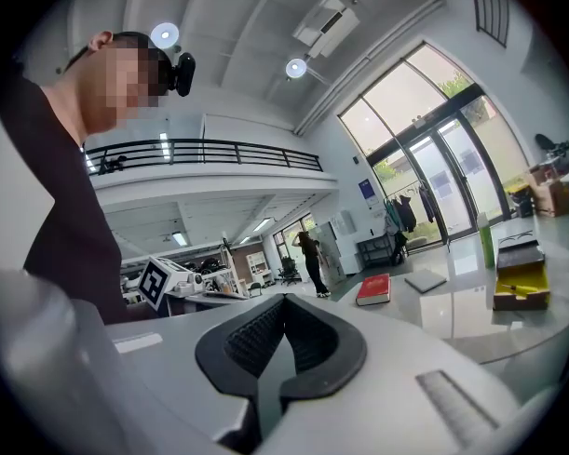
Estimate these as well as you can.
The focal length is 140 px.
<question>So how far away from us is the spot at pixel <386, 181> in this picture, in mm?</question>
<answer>3023 mm</answer>
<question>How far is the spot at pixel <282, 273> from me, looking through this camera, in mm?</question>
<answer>5815 mm</answer>
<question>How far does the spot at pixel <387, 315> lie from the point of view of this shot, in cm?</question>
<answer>45.7 cm</answer>
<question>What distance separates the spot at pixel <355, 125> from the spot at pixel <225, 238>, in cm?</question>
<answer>451.3 cm</answer>
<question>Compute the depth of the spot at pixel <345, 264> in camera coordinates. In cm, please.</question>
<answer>353.5 cm</answer>
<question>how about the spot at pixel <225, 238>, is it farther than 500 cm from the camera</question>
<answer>no</answer>
